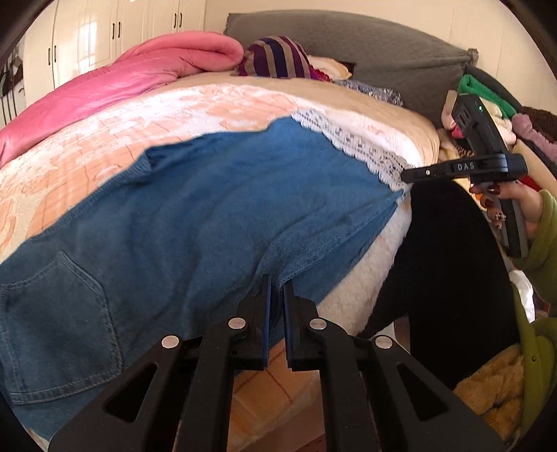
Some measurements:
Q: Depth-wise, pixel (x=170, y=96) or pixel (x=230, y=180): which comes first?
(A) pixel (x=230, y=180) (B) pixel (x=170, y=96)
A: A
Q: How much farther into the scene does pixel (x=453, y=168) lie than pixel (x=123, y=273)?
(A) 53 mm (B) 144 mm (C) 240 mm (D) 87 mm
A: A
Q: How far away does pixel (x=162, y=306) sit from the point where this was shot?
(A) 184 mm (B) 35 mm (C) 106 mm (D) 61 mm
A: C
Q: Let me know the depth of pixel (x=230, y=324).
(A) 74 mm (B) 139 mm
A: A
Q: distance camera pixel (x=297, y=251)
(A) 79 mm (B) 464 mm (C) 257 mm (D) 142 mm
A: D
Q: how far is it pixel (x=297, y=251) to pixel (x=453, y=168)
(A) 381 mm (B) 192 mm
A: B
